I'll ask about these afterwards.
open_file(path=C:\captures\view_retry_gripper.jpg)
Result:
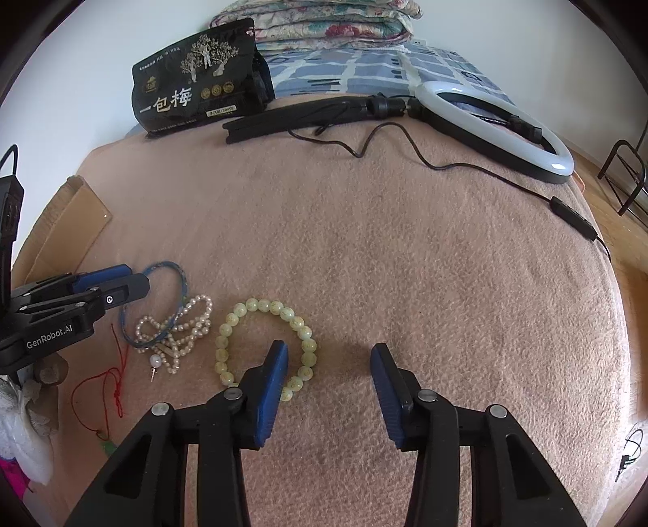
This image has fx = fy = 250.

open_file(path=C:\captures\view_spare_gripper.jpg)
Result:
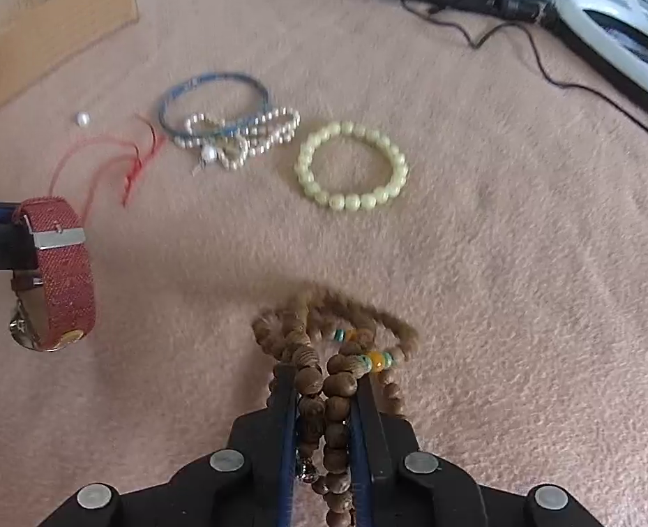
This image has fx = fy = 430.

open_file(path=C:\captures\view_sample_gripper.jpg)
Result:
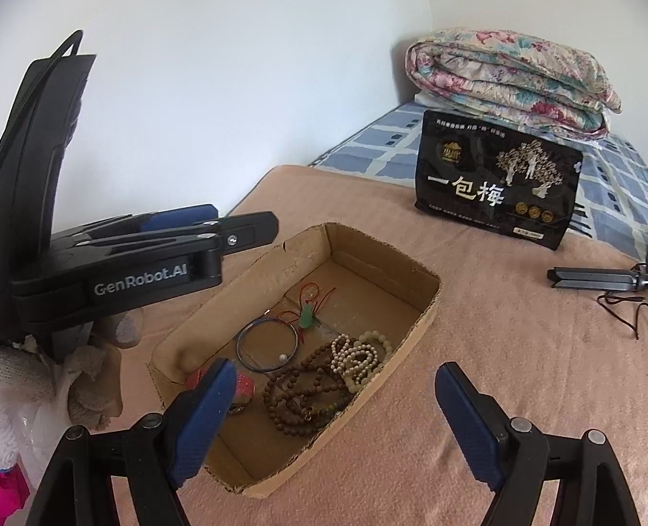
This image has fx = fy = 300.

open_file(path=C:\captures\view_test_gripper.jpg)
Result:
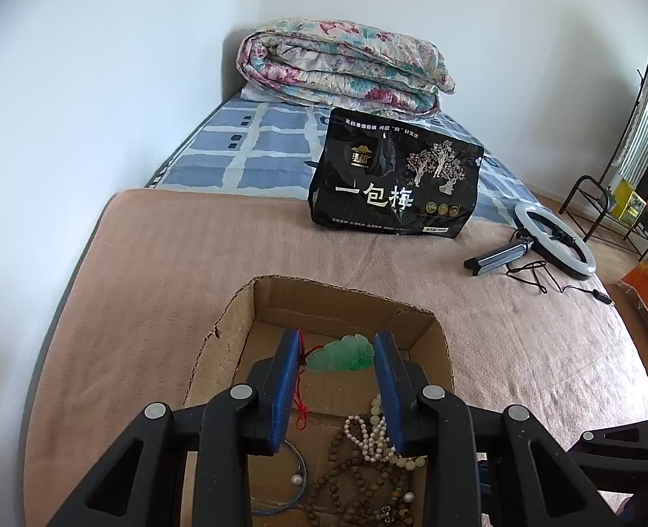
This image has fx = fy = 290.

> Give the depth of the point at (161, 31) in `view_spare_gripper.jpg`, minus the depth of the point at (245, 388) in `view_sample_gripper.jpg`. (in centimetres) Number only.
7.5
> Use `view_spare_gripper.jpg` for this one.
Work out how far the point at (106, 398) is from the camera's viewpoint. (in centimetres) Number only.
15.9
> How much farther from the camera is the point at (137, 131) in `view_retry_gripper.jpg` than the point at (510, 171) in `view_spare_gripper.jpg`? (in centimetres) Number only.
17.1
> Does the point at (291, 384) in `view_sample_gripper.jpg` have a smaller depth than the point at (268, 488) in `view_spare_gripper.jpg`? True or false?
false
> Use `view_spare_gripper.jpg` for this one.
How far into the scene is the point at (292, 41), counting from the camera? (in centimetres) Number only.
29.3
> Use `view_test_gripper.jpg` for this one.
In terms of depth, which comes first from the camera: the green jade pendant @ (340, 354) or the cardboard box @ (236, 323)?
green jade pendant
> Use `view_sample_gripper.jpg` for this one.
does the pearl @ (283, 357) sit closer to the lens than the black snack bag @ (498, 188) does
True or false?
true
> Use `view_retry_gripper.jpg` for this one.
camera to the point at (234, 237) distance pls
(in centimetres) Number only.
17.2
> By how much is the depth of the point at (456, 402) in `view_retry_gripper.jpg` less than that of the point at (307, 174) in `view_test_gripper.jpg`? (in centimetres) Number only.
39.1
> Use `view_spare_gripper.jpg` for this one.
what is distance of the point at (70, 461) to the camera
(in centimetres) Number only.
14.3
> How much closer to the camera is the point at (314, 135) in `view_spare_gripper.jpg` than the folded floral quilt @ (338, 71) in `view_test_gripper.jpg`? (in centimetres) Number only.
55.1
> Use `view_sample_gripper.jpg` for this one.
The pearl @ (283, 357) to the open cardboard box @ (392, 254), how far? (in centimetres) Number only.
15.5
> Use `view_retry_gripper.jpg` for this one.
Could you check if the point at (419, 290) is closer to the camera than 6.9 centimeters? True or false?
false
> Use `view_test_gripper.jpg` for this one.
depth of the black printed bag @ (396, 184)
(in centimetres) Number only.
35.8
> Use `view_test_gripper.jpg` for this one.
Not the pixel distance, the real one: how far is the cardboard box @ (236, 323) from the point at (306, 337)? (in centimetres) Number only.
7.1
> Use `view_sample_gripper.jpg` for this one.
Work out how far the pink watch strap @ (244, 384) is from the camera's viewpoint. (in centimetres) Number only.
23.3
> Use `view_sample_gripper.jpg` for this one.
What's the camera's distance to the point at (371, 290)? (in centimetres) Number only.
33.9
